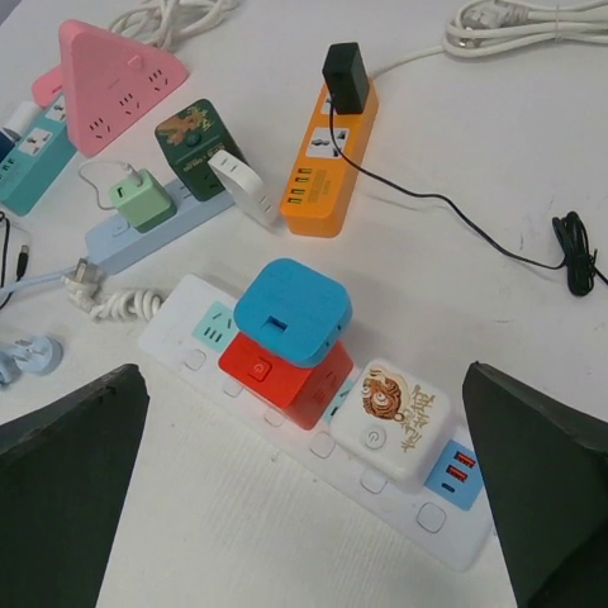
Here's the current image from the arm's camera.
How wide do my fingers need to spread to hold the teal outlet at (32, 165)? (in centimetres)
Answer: roughly 5.6 cm
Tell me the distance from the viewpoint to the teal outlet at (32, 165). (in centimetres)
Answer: roughly 58.7 cm
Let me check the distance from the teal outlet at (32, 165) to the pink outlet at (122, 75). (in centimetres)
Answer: roughly 13.8 cm
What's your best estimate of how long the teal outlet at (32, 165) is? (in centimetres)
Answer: roughly 11.1 cm
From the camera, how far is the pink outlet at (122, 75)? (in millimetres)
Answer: roughly 568 mm
